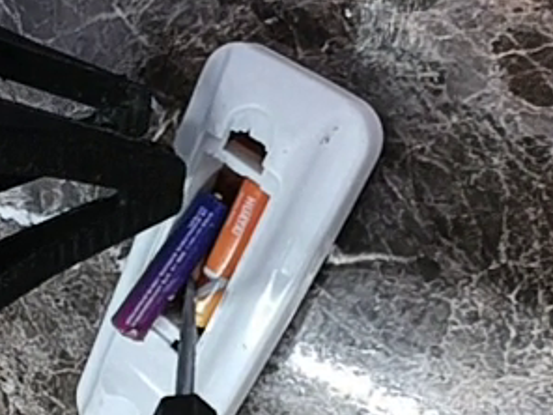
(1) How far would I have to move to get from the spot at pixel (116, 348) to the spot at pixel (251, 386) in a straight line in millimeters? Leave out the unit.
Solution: 42
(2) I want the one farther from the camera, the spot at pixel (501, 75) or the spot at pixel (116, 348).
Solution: spot at pixel (116, 348)
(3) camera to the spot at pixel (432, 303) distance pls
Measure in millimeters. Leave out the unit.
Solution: 153
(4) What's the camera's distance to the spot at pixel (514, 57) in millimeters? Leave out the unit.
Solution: 138
